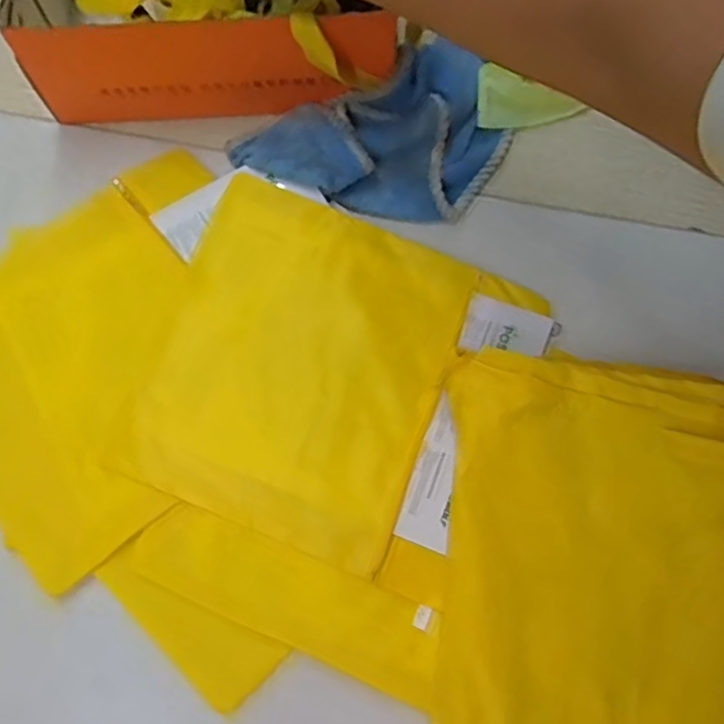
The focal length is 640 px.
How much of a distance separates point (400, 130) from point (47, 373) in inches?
14.15

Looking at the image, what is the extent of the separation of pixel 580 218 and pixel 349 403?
0.896ft

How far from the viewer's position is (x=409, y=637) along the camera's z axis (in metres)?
0.47

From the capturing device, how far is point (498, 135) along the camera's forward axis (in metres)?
0.59

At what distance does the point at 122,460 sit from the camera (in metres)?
0.49

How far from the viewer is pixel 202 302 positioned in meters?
0.52

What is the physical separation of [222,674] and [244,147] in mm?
421

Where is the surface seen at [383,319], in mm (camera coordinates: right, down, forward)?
(18, -35, 524)

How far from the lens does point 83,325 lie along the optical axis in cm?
53.0

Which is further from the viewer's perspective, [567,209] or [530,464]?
[567,209]

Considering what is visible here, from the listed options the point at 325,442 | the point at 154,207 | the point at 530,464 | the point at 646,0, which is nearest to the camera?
the point at 646,0

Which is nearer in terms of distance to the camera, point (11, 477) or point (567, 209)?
point (11, 477)

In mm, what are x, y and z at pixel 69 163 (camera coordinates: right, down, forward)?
(-259, -176, 570)

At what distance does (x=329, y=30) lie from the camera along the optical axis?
502 mm

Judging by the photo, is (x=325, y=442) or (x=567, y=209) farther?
(x=567, y=209)

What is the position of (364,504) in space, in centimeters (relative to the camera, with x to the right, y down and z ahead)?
(0.2, 10.8, 48.7)

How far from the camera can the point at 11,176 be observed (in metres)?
0.57

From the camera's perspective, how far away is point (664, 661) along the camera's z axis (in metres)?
0.44

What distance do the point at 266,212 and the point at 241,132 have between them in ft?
0.30

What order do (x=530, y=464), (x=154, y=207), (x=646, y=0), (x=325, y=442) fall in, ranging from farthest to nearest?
(x=154, y=207) → (x=325, y=442) → (x=530, y=464) → (x=646, y=0)

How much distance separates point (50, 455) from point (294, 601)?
218 mm

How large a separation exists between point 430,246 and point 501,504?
232 millimetres

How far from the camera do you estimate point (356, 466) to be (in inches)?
19.43
